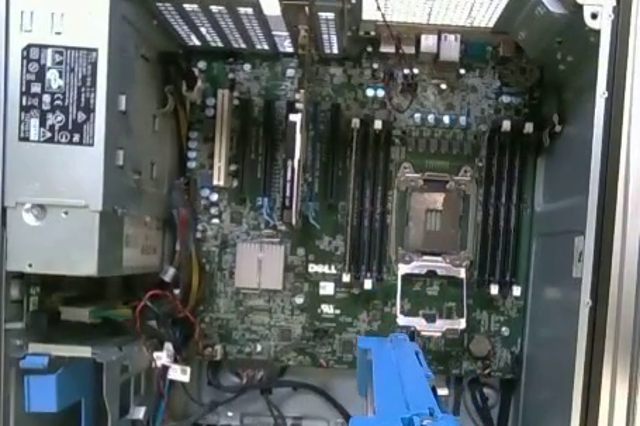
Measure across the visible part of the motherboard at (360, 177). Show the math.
Actual size ~ 25.7 cm
Opposite edges: (357, 334), (364, 56)
Size in the image = sqrt((364 - 357)**2 + (334 - 56)**2) = 278 px
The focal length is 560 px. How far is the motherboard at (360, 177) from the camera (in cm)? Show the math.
Depth = focal length * actual size / size in the image = 560 * 25.7 / 278 = 51.8 cm
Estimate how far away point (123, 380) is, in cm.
42.5
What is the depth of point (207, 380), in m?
0.536
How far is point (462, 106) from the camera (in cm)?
51.1
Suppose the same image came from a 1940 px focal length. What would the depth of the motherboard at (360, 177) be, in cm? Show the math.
Depth = focal length * actual size / size in the image = 1940 * 25.7 / 278 = 179.3 cm
